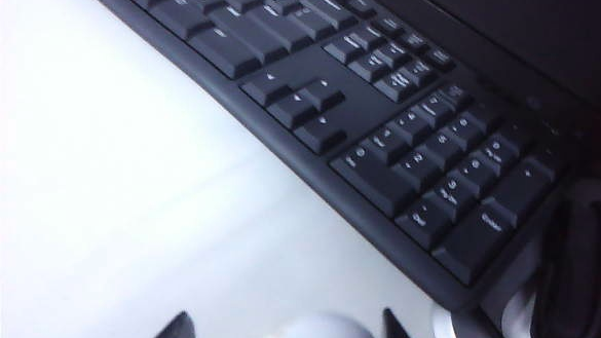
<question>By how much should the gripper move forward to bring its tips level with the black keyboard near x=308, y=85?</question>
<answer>The black keyboard near x=308, y=85 is 15.3 centimetres ahead.</answer>
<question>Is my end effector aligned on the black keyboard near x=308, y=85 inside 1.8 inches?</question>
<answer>Yes.</answer>
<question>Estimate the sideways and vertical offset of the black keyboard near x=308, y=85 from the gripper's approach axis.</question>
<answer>It's 0.8 centimetres left and 2.1 centimetres down in the gripper's frame.</answer>
